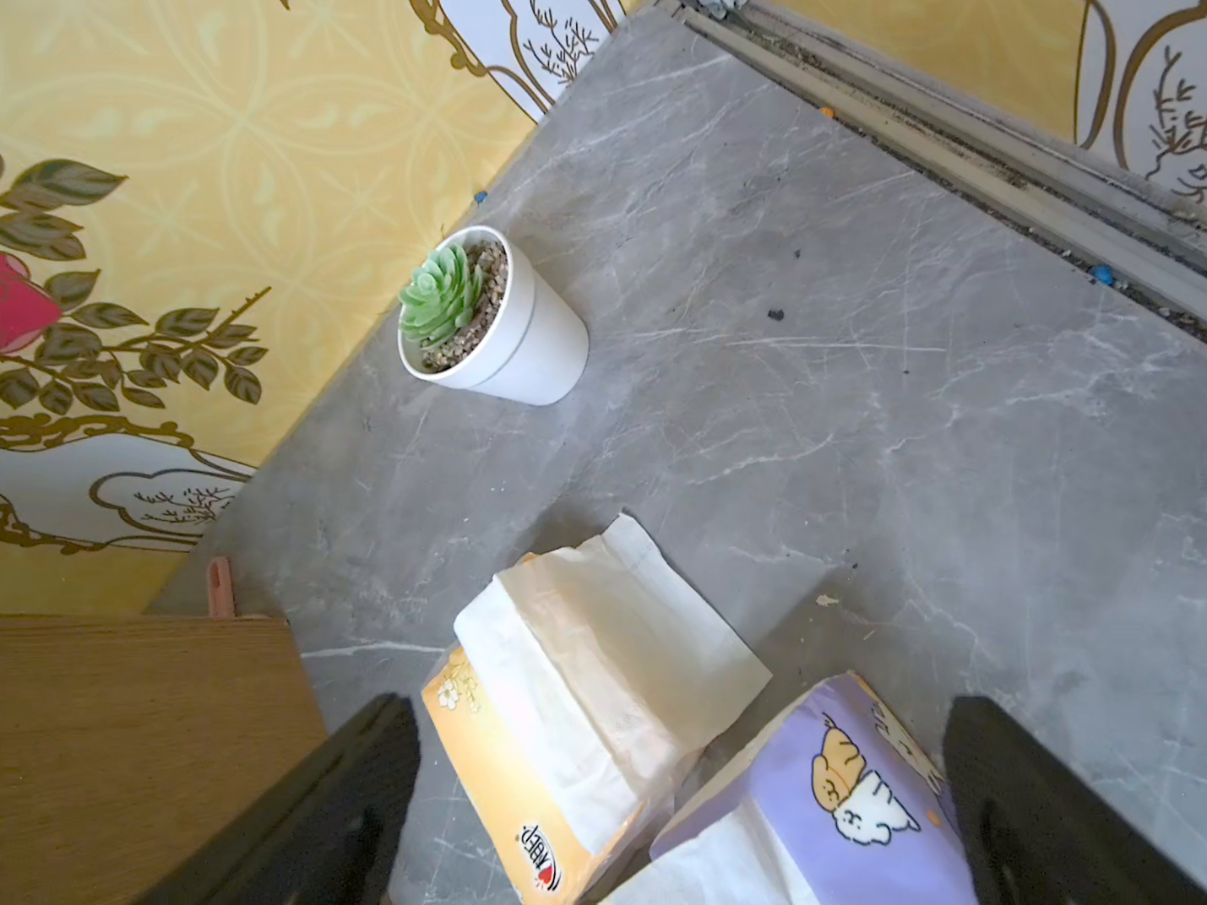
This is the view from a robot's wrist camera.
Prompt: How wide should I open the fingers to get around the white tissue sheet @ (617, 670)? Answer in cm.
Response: 11.0

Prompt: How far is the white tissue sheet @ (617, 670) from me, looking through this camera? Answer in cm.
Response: 26.6

